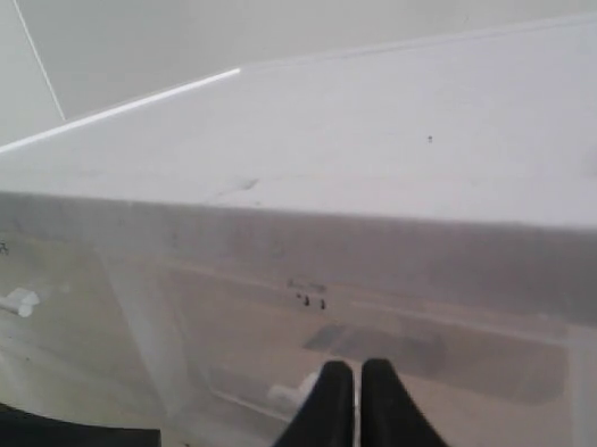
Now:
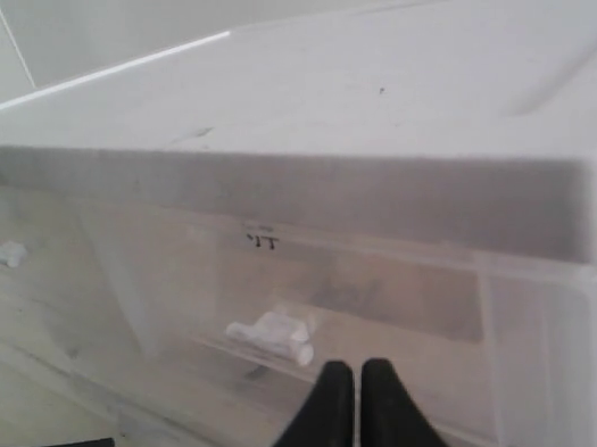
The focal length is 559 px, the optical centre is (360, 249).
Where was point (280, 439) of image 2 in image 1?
on the gripper
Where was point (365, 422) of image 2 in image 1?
on the gripper
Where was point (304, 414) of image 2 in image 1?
on the gripper
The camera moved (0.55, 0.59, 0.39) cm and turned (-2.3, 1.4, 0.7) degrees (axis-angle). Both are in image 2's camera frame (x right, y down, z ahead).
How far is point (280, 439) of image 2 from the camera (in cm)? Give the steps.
Same point in image 1: it moves with the camera, so can't triangulate
Depth ≈ 8.4 cm
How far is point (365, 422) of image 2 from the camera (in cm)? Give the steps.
Same point in image 1: it moves with the camera, so can't triangulate
Depth ≈ 9.4 cm
